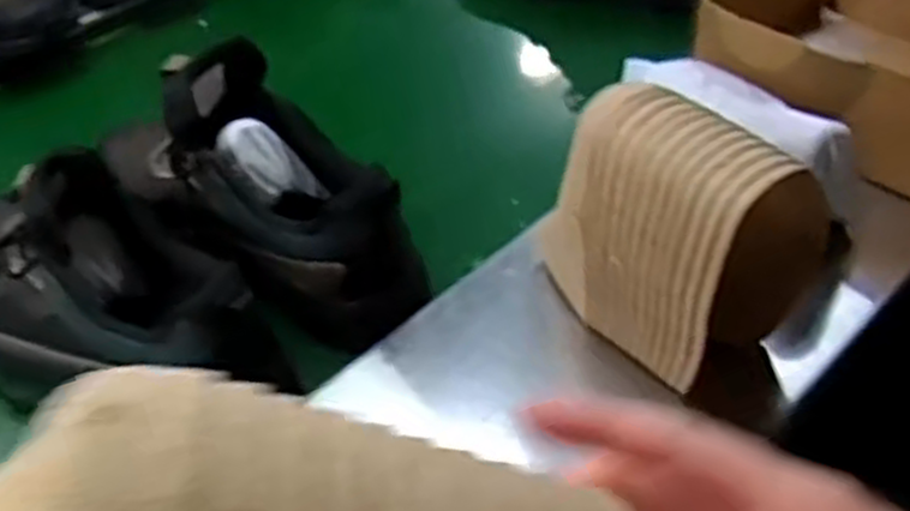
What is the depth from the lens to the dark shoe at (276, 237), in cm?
69.6
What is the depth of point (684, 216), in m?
0.538
